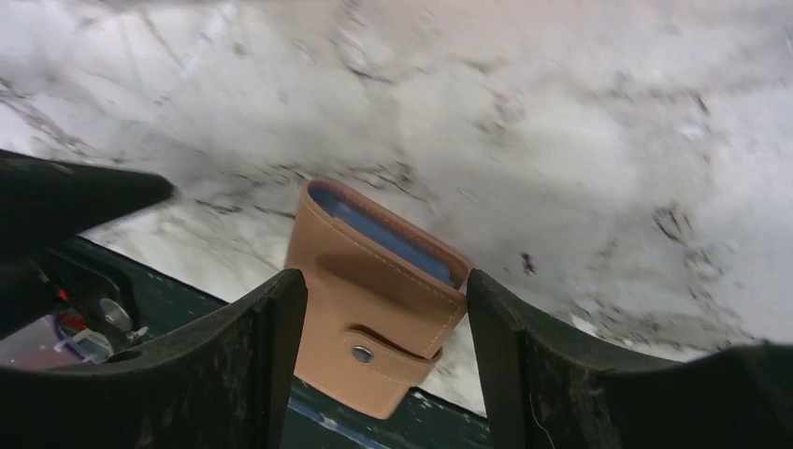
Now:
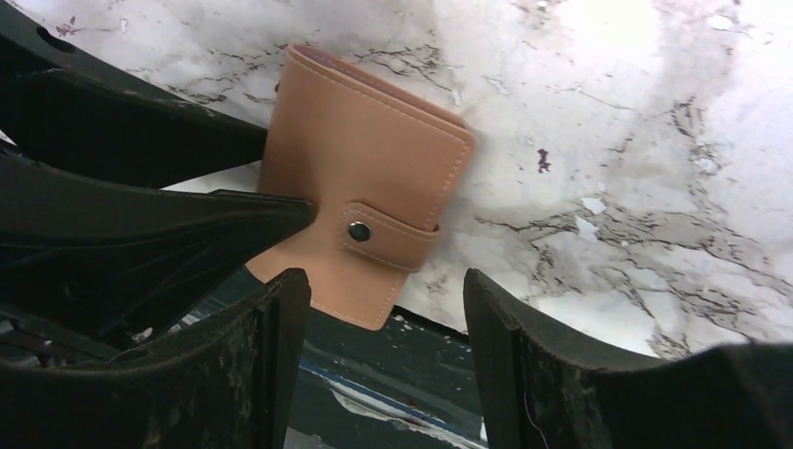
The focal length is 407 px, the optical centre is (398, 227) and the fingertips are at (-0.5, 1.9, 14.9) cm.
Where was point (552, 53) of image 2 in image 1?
[518, 166]
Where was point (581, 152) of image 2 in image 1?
[564, 255]
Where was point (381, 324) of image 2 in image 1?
[389, 414]
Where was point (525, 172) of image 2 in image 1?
[510, 273]
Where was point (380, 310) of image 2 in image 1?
[387, 405]
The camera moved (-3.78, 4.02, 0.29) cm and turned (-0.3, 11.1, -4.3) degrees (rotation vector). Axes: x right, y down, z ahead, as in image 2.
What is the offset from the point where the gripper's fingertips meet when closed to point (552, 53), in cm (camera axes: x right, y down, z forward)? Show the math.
In image 1: (518, 166)
Lens distortion: small
Without the rotation = (518, 166) rotated by (0.3, -11.1, 4.3) degrees = (440, 172)
Shift in y = 172 - 53 = 119 px
Pixels from centre = 172 - 227 = -55 px
Depth = (focal length * move down - pixels from centre * move ahead) / shift = (407 * 4.02 - (-55) * 0.29) / 119 = (1636.14 - (-15.95)) / 119 = 1652.09 / 119 = 13.9 cm
Right of the camera = (x - centre x) * depth / focal length = (552 - 398) * 13.9 / 407 = 5.3 cm
Down from the camera = (y - centre y) * depth / focal length = (53 - 227) * 13.9 / 407 = -5.9 cm
Offset = (right, down, depth) - fingertips = (5.3, -5.9, 13.9) - (-0.5, 1.9, 14.9) = (5.8, -7.8, -1.0) cm
Between the fingers? no
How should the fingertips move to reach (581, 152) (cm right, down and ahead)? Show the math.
In image 1: (564, 255)
Lens distortion: small
Without the rotation = (564, 255) rotated by (0.3, -11.1, 4.3) degrees = (476, 260)
Shift in y = 260 - 152 = 108 px
Pixels from centre = 260 - 227 = 33 px
Depth = (focal length * move down - pixels from centre * move ahead) / shift = (407 * 4.02 - 33 * 0.29) / 108 = (1636.14 - 9.57) / 108 = 1626.57 / 108 = 15.1 cm
Right of the camera = (x - centre x) * depth / focal length = (581 - 398) * 15.1 / 407 = 6.8 cm
Down from the camera = (y - centre y) * depth / focal length = (152 - 227) * 15.1 / 407 = -2.8 cm
Offset = (right, down, depth) - fingertips = (6.8, -2.8, 15.1) - (-0.5, 1.9, 14.9) = (7.3, -4.7, 0.2) cm
Between the fingers? no
